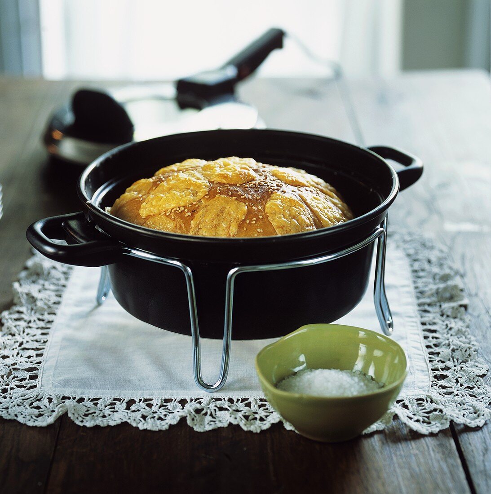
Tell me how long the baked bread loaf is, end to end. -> It measures roughly 18.2 centimeters.
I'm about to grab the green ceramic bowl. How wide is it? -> Looks like 10.0 centimeters.
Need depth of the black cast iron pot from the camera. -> Depth: 63.9 centimeters.
